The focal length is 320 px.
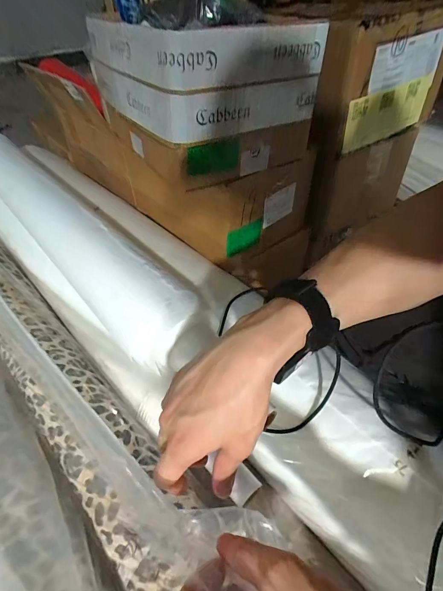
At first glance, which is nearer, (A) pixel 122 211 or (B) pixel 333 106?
(B) pixel 333 106

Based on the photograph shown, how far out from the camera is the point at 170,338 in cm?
43.0

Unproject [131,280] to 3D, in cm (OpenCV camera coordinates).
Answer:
(-13.3, -2.2, 48.0)

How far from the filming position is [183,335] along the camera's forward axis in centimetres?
42.7

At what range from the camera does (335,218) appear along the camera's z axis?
95.8 centimetres

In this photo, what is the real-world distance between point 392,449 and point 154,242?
53.8 centimetres

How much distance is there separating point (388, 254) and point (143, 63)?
389 millimetres

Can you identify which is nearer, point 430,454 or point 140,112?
point 430,454

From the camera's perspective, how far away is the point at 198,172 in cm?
48.7

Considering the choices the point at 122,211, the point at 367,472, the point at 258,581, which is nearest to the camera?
the point at 258,581

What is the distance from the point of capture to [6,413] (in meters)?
0.491

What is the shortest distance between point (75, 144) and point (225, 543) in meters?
1.071

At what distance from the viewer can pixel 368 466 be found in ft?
1.231

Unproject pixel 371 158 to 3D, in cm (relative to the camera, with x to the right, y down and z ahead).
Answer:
(33.7, -30.8, 72.7)

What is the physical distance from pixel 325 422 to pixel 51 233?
1.868 feet

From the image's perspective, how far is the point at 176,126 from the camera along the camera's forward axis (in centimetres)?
44.5

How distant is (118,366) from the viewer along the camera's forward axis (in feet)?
1.646

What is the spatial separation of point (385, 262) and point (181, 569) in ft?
1.221

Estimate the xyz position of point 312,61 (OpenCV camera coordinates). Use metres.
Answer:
(0.139, -0.358, 0.495)

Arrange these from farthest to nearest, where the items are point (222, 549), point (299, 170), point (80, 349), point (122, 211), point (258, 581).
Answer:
point (122, 211), point (299, 170), point (80, 349), point (222, 549), point (258, 581)

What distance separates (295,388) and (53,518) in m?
0.344

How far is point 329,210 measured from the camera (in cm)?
90.2
